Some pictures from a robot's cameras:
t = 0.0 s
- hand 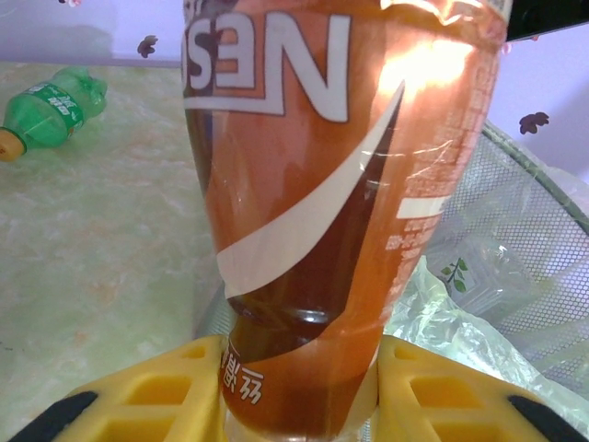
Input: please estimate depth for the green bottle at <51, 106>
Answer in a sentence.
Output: The green bottle at <51, 106> appears at a camera distance of 0.384 m.
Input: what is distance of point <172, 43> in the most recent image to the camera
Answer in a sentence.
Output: The distance from the camera to point <172, 43> in the most recent image is 0.641 m.
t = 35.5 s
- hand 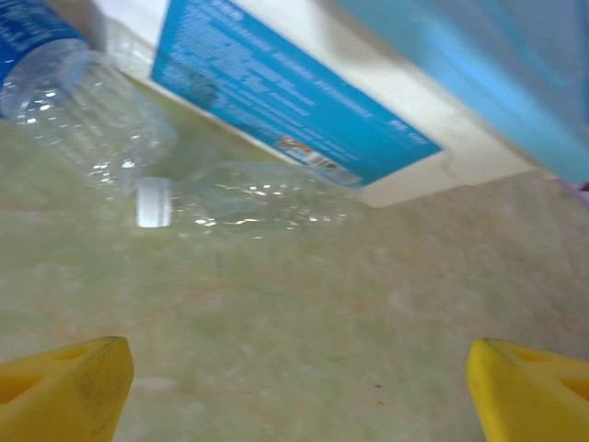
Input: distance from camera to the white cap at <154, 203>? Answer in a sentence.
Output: From where the picture was taken, the white cap at <154, 203> is about 0.221 m away.
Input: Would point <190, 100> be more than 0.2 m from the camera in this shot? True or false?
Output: true
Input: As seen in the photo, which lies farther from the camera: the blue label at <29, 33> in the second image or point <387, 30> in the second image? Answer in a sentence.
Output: Comparing the blue label at <29, 33> in the second image with point <387, 30> in the second image, the object at greater depth is the blue label at <29, 33> in the second image.
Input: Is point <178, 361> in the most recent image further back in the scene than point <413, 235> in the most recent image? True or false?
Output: false
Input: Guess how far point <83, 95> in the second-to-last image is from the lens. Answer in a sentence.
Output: The camera's distance to point <83, 95> in the second-to-last image comes out to 0.425 m.
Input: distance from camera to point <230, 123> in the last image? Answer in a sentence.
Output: The camera's distance to point <230, 123> in the last image comes out to 0.272 m.
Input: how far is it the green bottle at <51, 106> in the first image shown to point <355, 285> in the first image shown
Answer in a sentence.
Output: The real-world distance between the green bottle at <51, 106> in the first image shown and point <355, 285> in the first image shown is approximately 0.442 m.
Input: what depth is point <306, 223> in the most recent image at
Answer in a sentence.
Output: The camera is separated from point <306, 223> in the most recent image by 0.307 m.
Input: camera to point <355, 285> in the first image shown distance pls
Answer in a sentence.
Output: Point <355, 285> in the first image shown has a depth from the camera of 0.063 m.
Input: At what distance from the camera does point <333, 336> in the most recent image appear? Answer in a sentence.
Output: The camera is separated from point <333, 336> in the most recent image by 0.293 m.
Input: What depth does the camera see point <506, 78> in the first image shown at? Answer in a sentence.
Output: Relative to the camera, point <506, 78> in the first image shown sits at a depth of 0.585 m.
